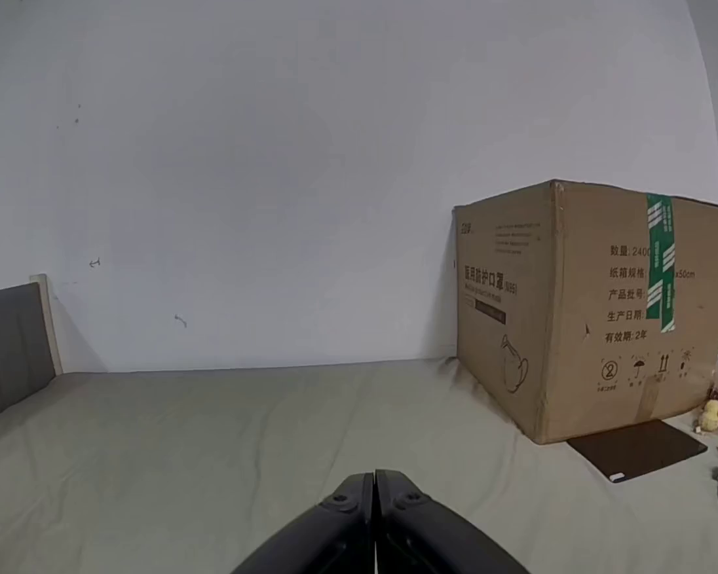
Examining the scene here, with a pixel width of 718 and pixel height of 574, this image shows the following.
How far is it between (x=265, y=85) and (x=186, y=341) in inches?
34.79

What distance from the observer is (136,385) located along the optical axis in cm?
100.9

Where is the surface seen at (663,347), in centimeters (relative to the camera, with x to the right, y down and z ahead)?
(63.6, 11.5, 60.0)

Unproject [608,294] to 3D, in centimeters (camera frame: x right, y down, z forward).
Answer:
(45.8, 0.7, 58.4)

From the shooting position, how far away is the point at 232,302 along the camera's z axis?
1.17m

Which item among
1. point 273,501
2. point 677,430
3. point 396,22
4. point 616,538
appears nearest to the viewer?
point 616,538

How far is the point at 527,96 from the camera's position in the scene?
1.12 metres

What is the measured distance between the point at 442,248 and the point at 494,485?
80.7 centimetres

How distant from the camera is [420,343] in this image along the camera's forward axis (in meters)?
1.22

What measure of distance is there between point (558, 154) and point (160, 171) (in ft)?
4.49

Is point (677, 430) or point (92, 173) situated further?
point (92, 173)

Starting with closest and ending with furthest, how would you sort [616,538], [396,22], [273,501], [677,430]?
[616,538], [273,501], [677,430], [396,22]

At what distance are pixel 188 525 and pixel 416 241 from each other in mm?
991

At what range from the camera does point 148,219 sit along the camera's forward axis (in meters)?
1.12

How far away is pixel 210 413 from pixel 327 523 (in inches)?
34.14

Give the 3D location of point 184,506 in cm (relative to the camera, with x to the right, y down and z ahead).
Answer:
(-28.1, 33.8, 47.7)

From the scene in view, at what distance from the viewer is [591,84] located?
1.12 metres

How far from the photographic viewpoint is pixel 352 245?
1167 mm

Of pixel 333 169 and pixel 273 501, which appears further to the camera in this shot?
pixel 333 169

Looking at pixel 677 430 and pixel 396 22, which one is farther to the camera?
pixel 396 22

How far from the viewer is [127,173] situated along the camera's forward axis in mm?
1093

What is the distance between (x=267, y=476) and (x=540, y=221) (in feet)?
2.18

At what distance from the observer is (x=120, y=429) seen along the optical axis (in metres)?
0.72
